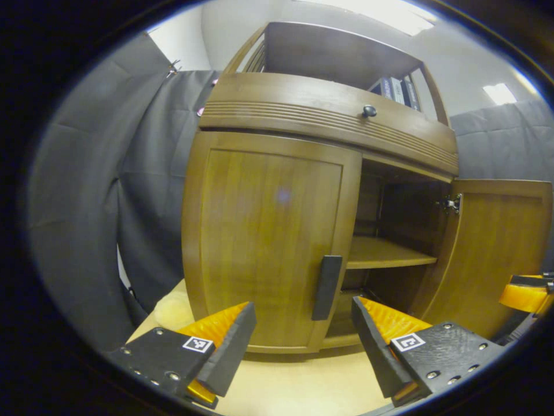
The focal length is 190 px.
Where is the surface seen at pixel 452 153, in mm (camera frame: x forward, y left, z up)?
(277, -419, 158)

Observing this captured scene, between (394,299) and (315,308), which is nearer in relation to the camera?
(315,308)

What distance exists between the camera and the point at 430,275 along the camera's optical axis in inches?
13.23

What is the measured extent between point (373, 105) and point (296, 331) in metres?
0.53

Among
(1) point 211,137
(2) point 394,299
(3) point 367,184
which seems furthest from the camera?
(3) point 367,184

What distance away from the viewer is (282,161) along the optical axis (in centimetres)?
25.8

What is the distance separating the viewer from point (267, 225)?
0.26 meters

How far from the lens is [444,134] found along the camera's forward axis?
0.28 m

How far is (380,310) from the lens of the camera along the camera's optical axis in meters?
0.10

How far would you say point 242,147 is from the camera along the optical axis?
251 millimetres

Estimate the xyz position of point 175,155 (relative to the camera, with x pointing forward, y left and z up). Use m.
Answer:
(0.827, 0.539, 0.307)

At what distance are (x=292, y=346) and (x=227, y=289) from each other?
0.721 feet

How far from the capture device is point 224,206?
256mm

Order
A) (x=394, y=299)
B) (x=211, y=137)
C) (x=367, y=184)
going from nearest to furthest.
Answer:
(x=211, y=137), (x=394, y=299), (x=367, y=184)

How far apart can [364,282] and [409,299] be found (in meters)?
0.36

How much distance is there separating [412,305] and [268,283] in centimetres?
47.1

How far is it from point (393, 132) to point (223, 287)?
440mm

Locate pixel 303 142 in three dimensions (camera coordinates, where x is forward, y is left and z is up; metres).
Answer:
(0.257, -0.036, 0.111)

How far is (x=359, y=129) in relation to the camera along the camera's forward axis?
27.6 centimetres

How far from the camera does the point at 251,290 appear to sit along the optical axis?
10.67 inches

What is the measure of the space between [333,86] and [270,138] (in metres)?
0.19

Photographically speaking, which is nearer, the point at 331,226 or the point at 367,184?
the point at 331,226

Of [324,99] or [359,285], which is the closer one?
[324,99]
